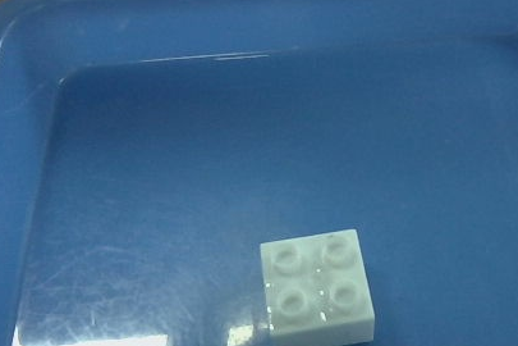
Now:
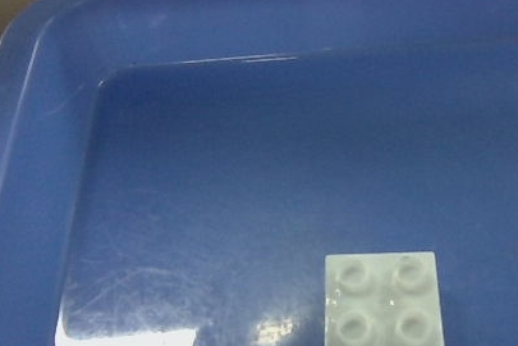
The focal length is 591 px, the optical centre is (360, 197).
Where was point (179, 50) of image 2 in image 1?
[135, 50]
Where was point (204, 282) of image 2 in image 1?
[156, 259]
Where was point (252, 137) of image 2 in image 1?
[202, 130]
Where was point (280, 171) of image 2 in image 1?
[228, 160]
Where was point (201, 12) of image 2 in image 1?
[155, 15]
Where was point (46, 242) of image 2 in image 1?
[10, 225]
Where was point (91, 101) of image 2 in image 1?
[52, 98]
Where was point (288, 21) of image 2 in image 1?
[236, 24]
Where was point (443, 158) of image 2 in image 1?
[376, 147]
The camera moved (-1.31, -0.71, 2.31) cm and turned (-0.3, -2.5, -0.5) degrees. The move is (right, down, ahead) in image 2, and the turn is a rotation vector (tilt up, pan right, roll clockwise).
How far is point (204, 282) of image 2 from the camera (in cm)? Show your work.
Match in image 1: (156, 259)
Lens distortion: small
With the camera's turn undone = (156, 259) rotated by (0.3, 2.5, 0.5) degrees = (184, 253)
Shift in y = 253 - 282 = -29 px
Pixels from centre = 253 - 197 = 56 px
Depth = (focal length * move down - pixels from centre * move ahead) / shift = (591 * (-0.71) - 56 * 2.31) / (-29) = (-419.61 - 129.36) / (-29) = -548.97 / (-29) = 18.9 cm
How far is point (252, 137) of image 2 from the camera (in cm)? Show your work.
Match in image 1: (202, 130)
Lens distortion: small
With the camera's turn undone = (202, 130) rotated by (0.3, 2.5, 0.5) degrees = (230, 126)
Shift in x = 230 - 252 = -22 px
Pixels from centre = 230 - 360 = -130 px
Depth = (focal length * move right - pixels from centre * move ahead) / shift = (591 * (-1.31) - (-130) * 2.31) / (-22) = (-774.21 - (-300.3)) / (-22) = -473.91 / (-22) = 21.5 cm
